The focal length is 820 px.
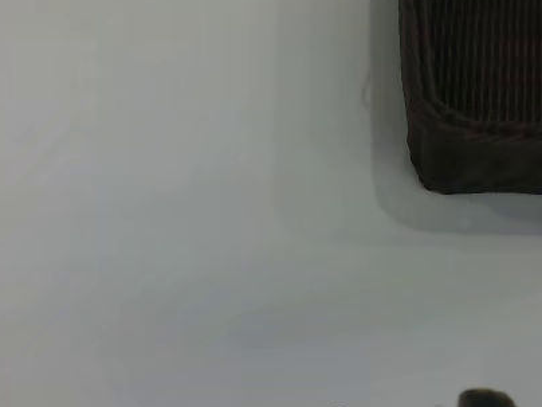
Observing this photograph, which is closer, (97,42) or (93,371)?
(93,371)

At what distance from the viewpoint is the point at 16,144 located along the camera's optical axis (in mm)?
560

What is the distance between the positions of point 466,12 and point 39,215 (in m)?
0.33

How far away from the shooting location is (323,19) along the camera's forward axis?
616mm

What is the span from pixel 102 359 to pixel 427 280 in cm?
20.2

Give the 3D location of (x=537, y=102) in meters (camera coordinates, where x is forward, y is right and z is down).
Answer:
(0.567, 0.185, -0.070)

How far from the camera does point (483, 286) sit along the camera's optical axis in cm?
50.8

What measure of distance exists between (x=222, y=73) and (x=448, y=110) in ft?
0.65

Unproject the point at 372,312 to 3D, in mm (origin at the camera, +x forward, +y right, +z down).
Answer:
(499, 62, 67)

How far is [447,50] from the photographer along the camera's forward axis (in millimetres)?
591

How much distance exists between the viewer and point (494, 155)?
46.8 cm

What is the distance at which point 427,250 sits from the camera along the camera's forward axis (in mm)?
521

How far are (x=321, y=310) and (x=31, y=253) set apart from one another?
181mm

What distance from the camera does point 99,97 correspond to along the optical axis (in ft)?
1.90

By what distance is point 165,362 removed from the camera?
48.3cm

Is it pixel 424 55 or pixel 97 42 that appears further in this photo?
pixel 97 42

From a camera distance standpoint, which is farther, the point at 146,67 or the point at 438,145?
the point at 146,67

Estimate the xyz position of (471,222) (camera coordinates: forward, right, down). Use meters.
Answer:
(0.532, 0.131, 0.012)

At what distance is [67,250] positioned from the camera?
1.705 ft

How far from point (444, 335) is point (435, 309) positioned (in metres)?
0.02
